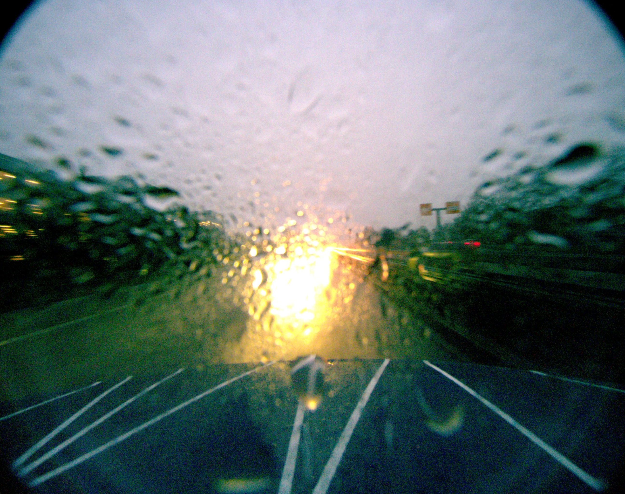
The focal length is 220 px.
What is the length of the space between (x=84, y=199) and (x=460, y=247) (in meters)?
33.5

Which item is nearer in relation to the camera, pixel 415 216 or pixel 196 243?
pixel 415 216

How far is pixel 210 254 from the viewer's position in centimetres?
5237

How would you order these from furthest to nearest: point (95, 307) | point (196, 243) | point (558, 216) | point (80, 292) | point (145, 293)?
point (196, 243), point (558, 216), point (80, 292), point (145, 293), point (95, 307)

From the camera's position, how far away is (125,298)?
28.3 feet

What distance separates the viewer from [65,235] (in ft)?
72.1

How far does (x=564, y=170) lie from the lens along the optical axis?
2902cm

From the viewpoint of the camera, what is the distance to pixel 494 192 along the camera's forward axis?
45167mm

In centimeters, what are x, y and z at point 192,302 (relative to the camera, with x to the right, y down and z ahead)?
(-400, 176, 726)

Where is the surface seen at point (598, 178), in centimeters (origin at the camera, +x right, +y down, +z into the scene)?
(3354, -834, 2584)

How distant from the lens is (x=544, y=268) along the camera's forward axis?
3.22 meters

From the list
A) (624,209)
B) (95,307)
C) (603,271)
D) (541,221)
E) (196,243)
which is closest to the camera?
(603,271)

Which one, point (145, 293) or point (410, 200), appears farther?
point (410, 200)

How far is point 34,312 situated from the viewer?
688cm

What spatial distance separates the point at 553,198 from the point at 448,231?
14.4m

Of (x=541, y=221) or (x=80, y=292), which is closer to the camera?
(x=80, y=292)

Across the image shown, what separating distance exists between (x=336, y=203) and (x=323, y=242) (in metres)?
4.55

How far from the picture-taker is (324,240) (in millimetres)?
24947

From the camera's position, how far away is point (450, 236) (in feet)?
117

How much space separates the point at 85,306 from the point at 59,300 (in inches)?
93.8

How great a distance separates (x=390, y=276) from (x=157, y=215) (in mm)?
35057

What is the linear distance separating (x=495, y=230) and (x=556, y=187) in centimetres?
1059

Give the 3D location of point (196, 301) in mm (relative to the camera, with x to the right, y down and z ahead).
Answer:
(-3947, 1747, 7388)
